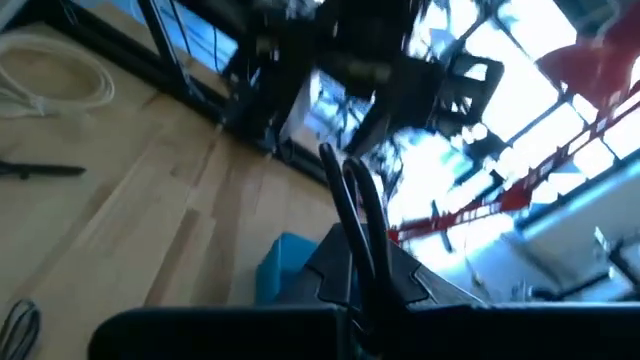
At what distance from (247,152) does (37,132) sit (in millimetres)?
313

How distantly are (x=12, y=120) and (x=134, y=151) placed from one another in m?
0.13

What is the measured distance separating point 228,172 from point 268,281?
8.83 inches

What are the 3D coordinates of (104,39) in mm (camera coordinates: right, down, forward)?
(-386, -245, 556)

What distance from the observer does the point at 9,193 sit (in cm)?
32.8

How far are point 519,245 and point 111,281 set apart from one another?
509.4 centimetres

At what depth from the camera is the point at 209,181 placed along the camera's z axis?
1.703 ft

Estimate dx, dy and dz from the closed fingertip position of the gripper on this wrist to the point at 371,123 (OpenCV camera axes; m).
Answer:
(0.017, -0.054, 0.091)

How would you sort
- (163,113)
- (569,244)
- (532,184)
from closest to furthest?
(532,184) → (163,113) → (569,244)

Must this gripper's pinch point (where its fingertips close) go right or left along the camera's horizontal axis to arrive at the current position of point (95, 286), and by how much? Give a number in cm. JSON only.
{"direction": "left", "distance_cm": 24.4}

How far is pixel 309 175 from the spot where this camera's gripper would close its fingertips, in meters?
0.61

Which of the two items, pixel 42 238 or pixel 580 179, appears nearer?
pixel 42 238

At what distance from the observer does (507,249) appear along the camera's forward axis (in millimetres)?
4252

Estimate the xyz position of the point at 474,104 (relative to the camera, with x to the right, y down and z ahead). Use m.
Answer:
(0.098, -0.050, 0.214)

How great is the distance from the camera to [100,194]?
388 millimetres

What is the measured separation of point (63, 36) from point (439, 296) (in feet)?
2.27

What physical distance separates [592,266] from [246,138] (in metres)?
4.72

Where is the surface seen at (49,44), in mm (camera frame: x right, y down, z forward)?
(-423, -207, 489)

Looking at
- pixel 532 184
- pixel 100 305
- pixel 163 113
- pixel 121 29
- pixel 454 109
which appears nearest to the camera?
pixel 454 109

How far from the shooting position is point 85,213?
0.36m

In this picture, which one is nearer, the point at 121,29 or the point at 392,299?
the point at 392,299

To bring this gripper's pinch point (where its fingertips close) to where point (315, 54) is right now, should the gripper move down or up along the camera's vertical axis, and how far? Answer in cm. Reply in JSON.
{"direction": "up", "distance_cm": 10.9}

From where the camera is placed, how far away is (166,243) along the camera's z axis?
403 millimetres

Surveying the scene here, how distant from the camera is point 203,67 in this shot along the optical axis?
724 millimetres

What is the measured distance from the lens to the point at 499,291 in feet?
10.65

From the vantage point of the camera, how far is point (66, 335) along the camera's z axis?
285 mm

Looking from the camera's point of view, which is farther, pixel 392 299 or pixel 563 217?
pixel 563 217
